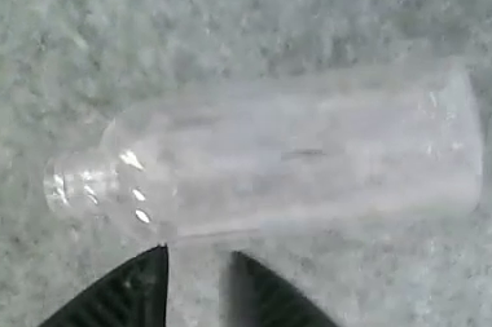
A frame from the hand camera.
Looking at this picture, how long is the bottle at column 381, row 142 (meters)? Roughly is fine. 0.14 metres
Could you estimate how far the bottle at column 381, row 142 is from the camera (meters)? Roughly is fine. 0.18 metres
